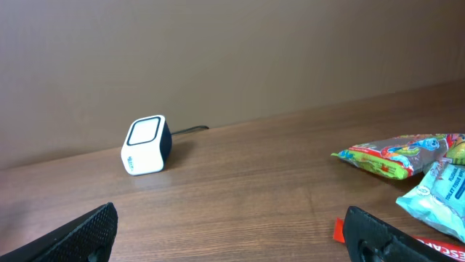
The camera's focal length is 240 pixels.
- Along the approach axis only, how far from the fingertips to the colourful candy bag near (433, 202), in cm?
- about 12.5 cm
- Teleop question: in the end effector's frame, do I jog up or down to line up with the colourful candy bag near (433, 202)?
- down
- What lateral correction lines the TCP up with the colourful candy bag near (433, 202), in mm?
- right 217 mm
